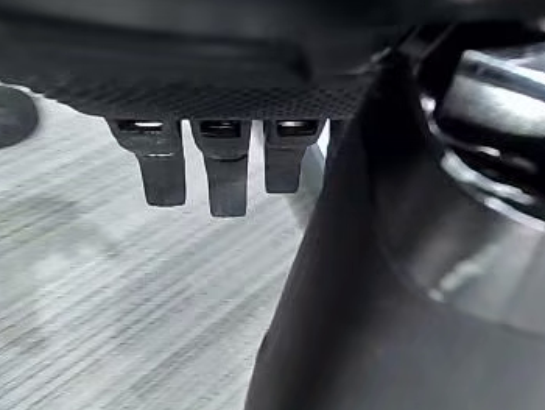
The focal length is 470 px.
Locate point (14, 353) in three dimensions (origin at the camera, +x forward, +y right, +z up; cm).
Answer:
(56.5, -29.2, -16.6)

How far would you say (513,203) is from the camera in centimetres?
7.2

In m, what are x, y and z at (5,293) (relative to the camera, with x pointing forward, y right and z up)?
(0.552, -0.298, -0.098)

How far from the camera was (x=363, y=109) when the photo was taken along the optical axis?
8.3 centimetres

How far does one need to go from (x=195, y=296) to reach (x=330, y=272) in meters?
0.588

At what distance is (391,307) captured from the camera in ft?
0.280

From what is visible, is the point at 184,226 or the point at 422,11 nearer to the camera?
the point at 422,11

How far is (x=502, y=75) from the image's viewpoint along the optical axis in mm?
70

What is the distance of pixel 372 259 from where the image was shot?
0.085 meters

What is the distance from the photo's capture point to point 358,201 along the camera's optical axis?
0.285 feet

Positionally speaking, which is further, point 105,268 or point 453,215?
point 105,268

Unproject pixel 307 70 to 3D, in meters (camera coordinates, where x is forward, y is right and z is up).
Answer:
(0.074, 0.006, 0.022)

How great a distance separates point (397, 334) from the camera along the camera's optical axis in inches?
3.41

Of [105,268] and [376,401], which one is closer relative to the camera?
[376,401]

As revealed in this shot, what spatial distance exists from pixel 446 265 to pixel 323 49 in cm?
4.0

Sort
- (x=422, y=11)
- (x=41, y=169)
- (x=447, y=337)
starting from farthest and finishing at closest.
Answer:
(x=41, y=169) > (x=447, y=337) > (x=422, y=11)

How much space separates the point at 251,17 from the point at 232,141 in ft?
0.248

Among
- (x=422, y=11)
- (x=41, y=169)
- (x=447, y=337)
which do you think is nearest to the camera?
(x=422, y=11)

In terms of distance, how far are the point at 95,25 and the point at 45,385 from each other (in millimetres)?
618

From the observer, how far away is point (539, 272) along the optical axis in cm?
7.3

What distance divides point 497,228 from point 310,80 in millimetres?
38

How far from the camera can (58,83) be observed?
79 millimetres

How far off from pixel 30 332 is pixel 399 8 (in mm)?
615
